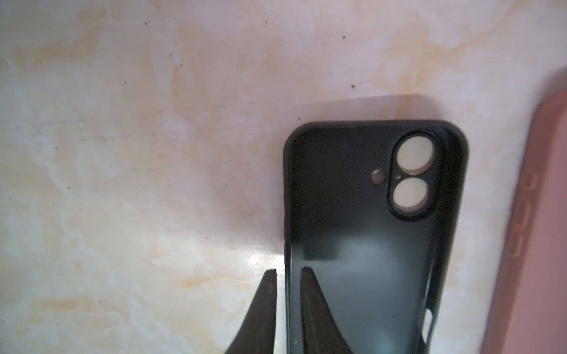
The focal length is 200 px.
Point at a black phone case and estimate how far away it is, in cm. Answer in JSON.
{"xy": [375, 252], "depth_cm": 10.0}
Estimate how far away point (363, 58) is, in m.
0.085
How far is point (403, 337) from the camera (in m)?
0.110
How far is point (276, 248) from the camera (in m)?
0.109
